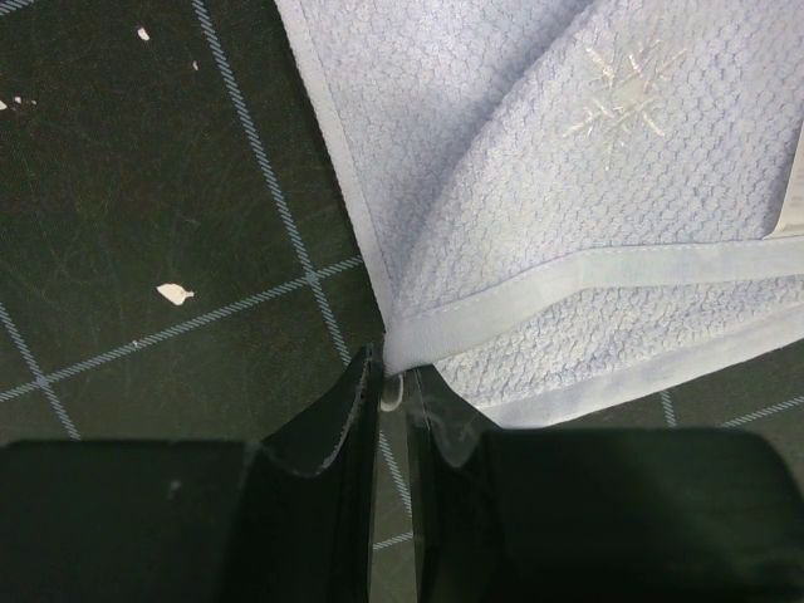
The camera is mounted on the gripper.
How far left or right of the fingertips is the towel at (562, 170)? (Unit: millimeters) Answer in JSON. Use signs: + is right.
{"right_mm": 53}
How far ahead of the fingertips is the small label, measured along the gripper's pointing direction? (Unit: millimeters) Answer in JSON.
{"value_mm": 40}
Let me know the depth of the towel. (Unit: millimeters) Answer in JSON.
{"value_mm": 152}
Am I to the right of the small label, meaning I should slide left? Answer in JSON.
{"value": false}
